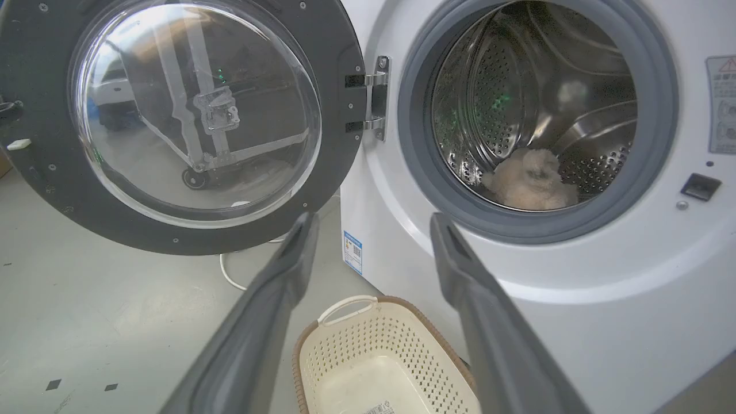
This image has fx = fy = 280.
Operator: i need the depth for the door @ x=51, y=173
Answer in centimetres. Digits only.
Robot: 32.3
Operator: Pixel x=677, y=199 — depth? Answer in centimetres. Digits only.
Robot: 25.9
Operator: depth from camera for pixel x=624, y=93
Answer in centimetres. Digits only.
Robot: 52.7
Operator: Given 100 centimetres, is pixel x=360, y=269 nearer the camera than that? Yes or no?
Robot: yes
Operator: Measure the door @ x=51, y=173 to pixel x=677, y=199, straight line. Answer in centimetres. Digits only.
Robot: 69.3
